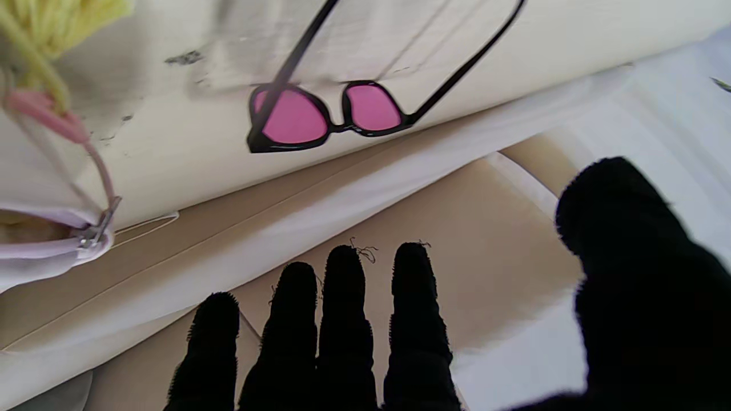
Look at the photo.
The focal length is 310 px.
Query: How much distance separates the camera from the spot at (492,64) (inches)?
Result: 12.6 inches.
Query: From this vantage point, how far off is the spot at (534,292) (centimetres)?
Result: 38.8 centimetres.
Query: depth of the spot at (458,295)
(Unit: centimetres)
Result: 37.8 centimetres.
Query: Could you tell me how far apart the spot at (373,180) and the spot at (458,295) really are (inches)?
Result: 6.9 inches.
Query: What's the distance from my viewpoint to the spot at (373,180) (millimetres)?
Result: 403 millimetres.
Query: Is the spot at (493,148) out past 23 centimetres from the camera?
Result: Yes.
